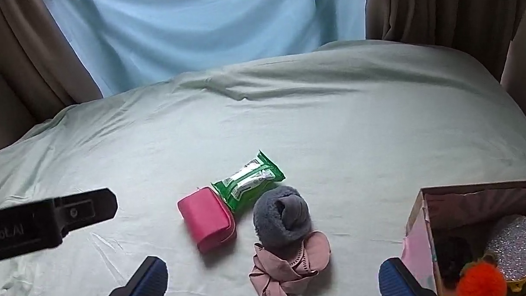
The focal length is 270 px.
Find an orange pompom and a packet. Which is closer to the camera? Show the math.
Orange pompom: at (481, 291), depth ≈ 22.3 cm
Packet: at (240, 189), depth ≈ 42.5 cm
Comparison: 22.3 < 42.5
Closer: orange pompom
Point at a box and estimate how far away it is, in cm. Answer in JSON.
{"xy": [442, 211], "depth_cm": 30.0}
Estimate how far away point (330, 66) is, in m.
0.60
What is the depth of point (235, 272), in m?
0.38
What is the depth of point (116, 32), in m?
0.83
